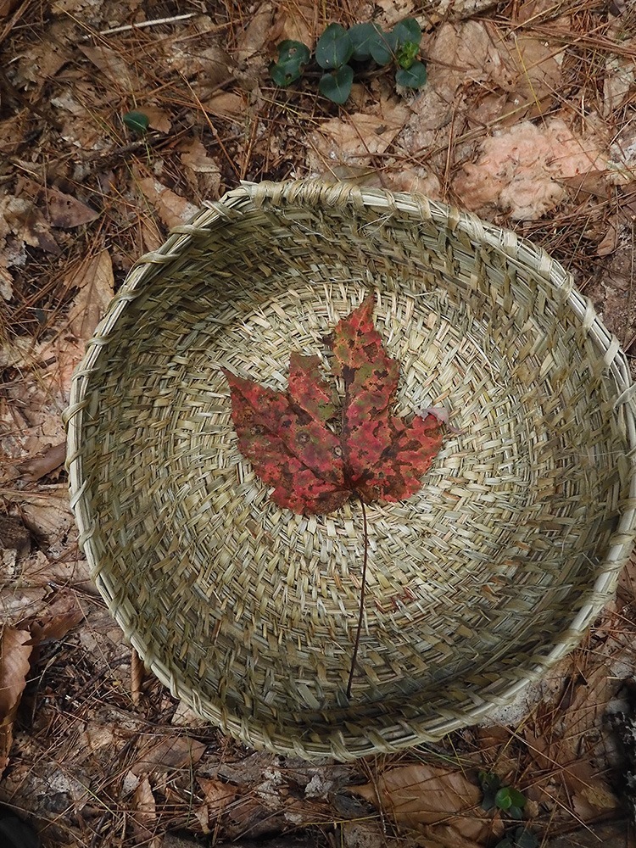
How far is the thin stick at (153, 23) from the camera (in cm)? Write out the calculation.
Edges: (99, 32), (195, 15)
Physical span ≈ 4.7 cm
Span in the image = √((195 - 99)² + (32 - 15)²) = 97 px
Focal length ≈ 700 px
Distance = focal length × physical span / span in the image = 700 × 4.7 / 97 = 33.9 cm
